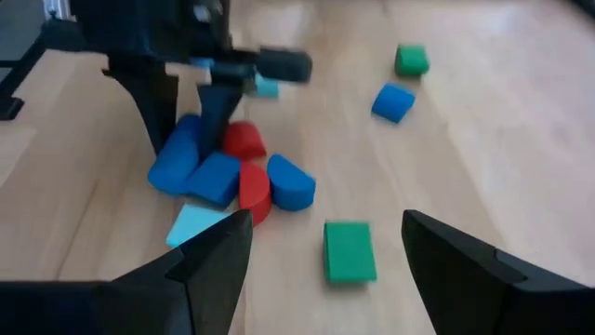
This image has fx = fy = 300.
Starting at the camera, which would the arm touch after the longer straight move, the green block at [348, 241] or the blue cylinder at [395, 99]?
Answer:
The blue cylinder.
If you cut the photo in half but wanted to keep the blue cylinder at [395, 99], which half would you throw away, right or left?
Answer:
Left.
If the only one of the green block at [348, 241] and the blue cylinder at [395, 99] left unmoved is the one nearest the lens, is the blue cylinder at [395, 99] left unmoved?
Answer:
No.
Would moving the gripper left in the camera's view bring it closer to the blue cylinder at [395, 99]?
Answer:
No.
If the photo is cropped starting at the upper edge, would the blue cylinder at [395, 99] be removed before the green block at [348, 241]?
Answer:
Yes.
